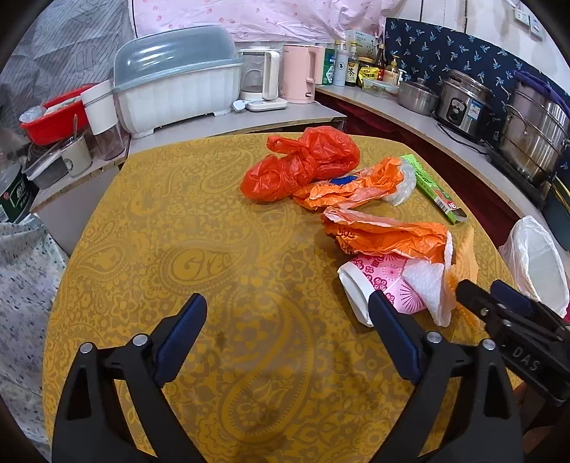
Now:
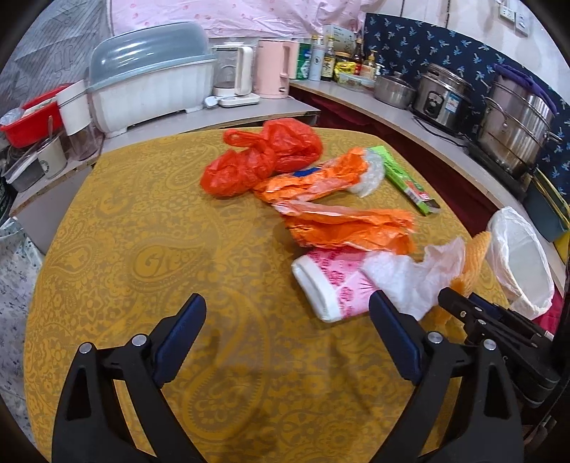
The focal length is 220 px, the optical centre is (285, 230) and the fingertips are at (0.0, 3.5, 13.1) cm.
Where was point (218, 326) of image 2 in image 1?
[263, 329]
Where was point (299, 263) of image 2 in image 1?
[344, 269]
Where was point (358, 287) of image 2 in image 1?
[399, 293]
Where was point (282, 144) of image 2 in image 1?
[322, 151]
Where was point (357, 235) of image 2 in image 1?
[402, 243]
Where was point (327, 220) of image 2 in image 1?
[376, 229]
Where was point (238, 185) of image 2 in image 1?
[280, 191]
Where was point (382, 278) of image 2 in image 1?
[420, 284]
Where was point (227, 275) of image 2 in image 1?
[270, 279]
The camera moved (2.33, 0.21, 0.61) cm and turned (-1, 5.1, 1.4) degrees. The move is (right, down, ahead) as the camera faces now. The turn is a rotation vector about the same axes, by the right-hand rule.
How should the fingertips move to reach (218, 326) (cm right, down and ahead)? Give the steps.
Match in image 1: (263, 329)
Lens distortion: too large to triangulate
Depth by eye ≈ 16.4 cm
Right of the camera ≈ -5.6 cm
Down from the camera ≈ 7.9 cm
Offset = (right, down, depth) - fingertips = (-5.6, 7.9, 16.4) - (0.0, 3.5, 13.1) = (-5.6, 4.4, 3.3) cm
Would closing now pinch that exact spot? no
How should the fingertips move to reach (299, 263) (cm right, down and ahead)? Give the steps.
Match in image 1: (344, 269)
Lens distortion: too large to triangulate
Depth by eye ≈ 18.3 cm
Right of the camera = (x - centre x) × depth / focal length = (299 - 285) × 18.3 / 220 = 1.2 cm
Down from the camera = (y - centre y) × depth / focal length = (263 - 230) × 18.3 / 220 = 2.7 cm
Offset = (right, down, depth) - fingertips = (1.2, 2.7, 18.3) - (0.0, 3.5, 13.1) = (1.2, -0.8, 5.2) cm
Would closing now pinch that exact spot? no
